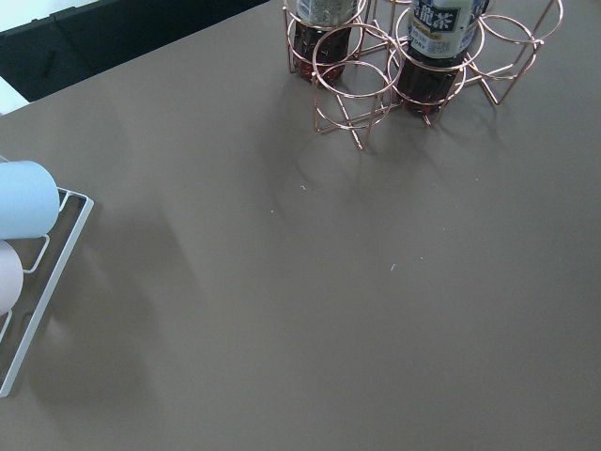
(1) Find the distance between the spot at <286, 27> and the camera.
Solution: Estimated at 20.9 inches.
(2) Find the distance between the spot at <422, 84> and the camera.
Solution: Estimated at 18.7 inches.
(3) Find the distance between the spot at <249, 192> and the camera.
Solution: Estimated at 20.0 inches.
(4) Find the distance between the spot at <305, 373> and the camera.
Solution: Estimated at 17.6 inches.
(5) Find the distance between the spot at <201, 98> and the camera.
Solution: Estimated at 21.5 inches.
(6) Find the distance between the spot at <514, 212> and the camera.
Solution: Estimated at 19.4 inches.
